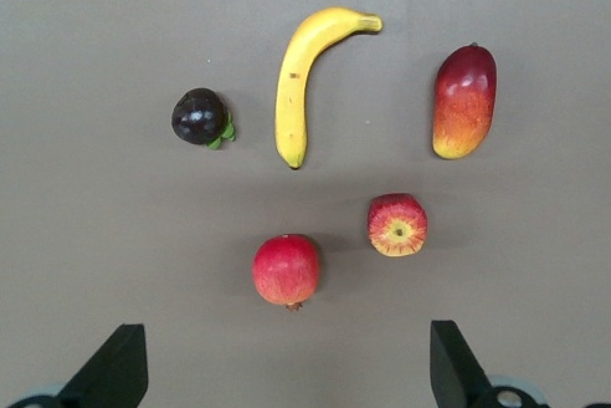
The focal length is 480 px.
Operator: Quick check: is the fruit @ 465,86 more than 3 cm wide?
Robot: yes
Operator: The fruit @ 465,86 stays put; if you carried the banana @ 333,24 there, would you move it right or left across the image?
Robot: right
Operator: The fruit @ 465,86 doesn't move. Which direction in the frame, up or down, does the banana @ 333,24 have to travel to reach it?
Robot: down
